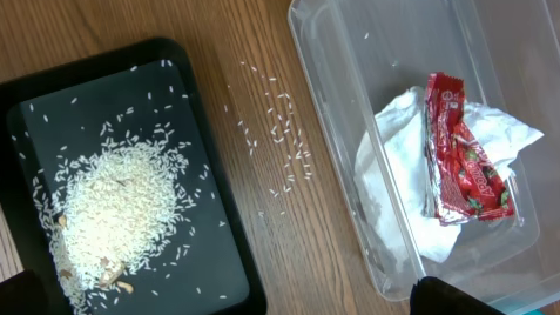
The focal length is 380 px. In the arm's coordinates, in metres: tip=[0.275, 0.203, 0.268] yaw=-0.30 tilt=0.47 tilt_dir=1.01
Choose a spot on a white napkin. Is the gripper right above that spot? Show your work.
White napkin: at (503, 134)
Going straight down, the gripper lands at: (192, 191)
Gap right in the picture ~ 0.277 m
Gap up in the picture ~ 0.058 m
Picture right, in the arm's axes = (cos(yaw), sin(yaw)) = (cos(-0.30), sin(-0.30)) = (0.955, -0.296)
Picture up, in the arm's axes = (-sin(yaw), cos(yaw)) = (0.296, 0.955)
Move = gap right * picture right + gap up * picture up = 0.277 * (0.955, -0.296) + 0.058 * (0.296, 0.955) = (0.282, -0.027) m
Goal = tip + move = (0.275, 0.203) + (0.282, -0.027) = (0.557, 0.176) m
Length of the move = sqrt(0.282**2 + (-0.027)**2) = 0.283 m
Lined up (within 0.02 m)? 0.283 >= 0.02, so no
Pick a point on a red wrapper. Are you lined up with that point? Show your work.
Red wrapper: at (466, 193)
Going straight down, the gripper lands at: (192, 191)
Gap right in the picture ~ 0.236 m
Gap up in the picture ~ 0.005 m
Picture right, in the arm's axes = (cos(yaw), sin(yaw)) = (cos(-0.30), sin(-0.30)) = (0.955, -0.296)
Picture up, in the arm's axes = (-sin(yaw), cos(yaw)) = (0.296, 0.955)
Move = gap right * picture right + gap up * picture up = 0.236 * (0.955, -0.296) + 0.005 * (0.296, 0.955) = (0.227, -0.065) m
Goal = tip + move = (0.275, 0.203) + (0.227, -0.065) = (0.502, 0.138) m
Length of the move = sqrt(0.227**2 + (-0.065)**2) = 0.236 m
Lined up (within 0.02 m)? 0.236 >= 0.02, so no
